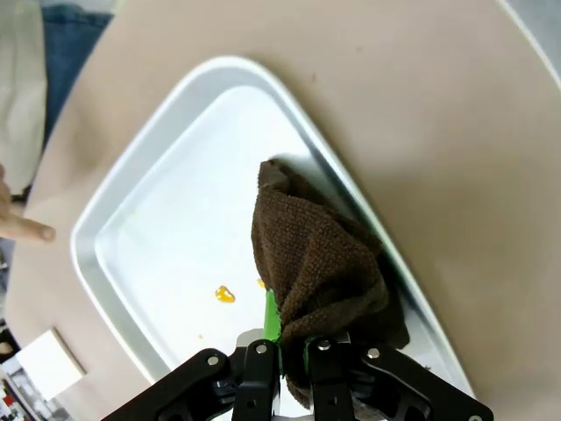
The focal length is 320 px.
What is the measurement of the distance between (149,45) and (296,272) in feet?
0.717

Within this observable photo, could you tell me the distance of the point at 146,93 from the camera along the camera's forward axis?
0.758ft

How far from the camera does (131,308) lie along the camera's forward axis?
314mm

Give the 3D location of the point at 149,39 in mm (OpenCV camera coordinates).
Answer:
(-107, -143, 217)

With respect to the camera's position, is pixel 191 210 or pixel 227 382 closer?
pixel 227 382

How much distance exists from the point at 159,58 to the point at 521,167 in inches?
10.37

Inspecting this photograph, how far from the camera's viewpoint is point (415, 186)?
0.580ft

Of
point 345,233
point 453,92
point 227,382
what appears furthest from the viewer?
point 453,92

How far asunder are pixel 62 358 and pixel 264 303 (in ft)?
1.559

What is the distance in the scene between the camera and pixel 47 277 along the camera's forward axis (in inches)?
15.85

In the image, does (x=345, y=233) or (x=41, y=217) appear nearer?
(x=345, y=233)

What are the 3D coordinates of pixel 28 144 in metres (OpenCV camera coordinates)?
(-0.365, -0.104, 0.351)

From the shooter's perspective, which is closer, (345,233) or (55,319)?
(345,233)

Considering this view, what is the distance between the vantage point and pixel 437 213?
0.576 feet

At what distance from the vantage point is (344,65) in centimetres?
17.3

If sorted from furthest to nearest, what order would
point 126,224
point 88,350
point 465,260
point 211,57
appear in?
point 88,350, point 126,224, point 211,57, point 465,260

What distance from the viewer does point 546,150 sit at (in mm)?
137

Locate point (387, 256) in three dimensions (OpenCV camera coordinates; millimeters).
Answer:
(61, 23, 176)

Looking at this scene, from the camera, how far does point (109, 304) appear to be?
30.6 centimetres

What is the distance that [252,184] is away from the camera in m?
0.216

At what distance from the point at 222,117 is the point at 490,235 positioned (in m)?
0.190

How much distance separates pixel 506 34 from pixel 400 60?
71 millimetres

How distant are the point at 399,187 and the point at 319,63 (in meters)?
0.089
